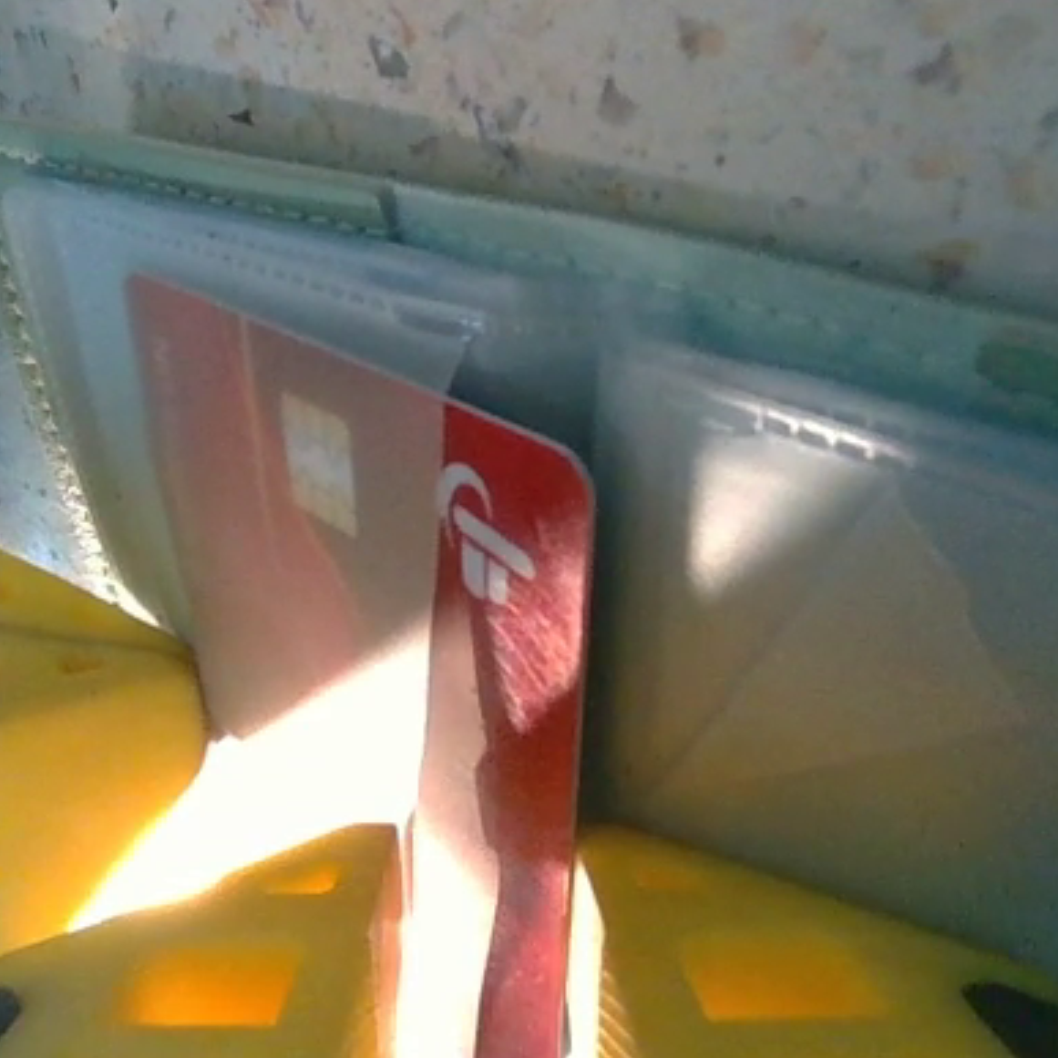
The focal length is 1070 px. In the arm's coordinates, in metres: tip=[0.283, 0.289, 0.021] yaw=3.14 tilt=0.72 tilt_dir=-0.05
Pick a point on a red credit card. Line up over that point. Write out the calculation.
Red credit card: pixel (362, 520)
Going straight down, the gripper lands at: (501, 859)
Gap right in the image ≈ -0.014 m
Gap up in the image ≈ 0.029 m
Image right, in the arm's axes = (cos(yaw), sin(yaw)) = (cos(3.14), sin(3.14)) = (-1.000, 0.002)
Image up, in the arm's axes = (-sin(yaw), cos(yaw)) = (-0.002, -1.000)
Move = gap right * image right + gap up * image up = -0.014 * (-1.000, 0.002) + 0.029 * (-0.002, -1.000) = (0.014, -0.029) m
Target = tip + move = (0.283, 0.289) + (0.014, -0.029) = (0.297, 0.260) m
Length of the move = sqrt(0.014^2 + (-0.029)^2) = 0.032 m
Already lined up (within 0.02 m)? 0.032 >= 0.02, so no
